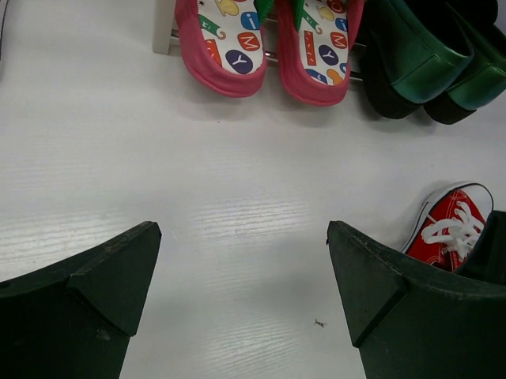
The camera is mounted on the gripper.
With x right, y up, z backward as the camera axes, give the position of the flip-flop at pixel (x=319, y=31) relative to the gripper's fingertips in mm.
76, 196, -190
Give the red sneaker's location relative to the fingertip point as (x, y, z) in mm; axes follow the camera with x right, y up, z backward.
249, -8, -226
